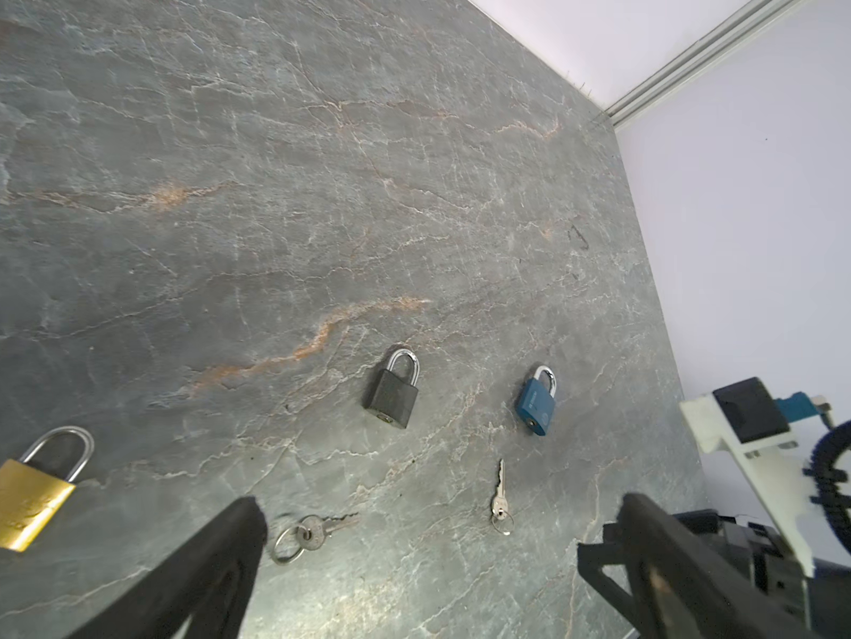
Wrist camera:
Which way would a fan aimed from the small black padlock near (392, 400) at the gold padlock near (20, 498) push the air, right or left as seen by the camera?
Left
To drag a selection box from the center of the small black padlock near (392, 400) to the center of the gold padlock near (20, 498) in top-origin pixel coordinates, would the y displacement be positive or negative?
Positive
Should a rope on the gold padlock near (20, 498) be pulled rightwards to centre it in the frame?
Yes
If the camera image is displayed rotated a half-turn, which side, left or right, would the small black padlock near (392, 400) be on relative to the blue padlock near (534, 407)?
Right
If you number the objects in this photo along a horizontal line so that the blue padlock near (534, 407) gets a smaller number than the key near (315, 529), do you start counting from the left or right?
Right
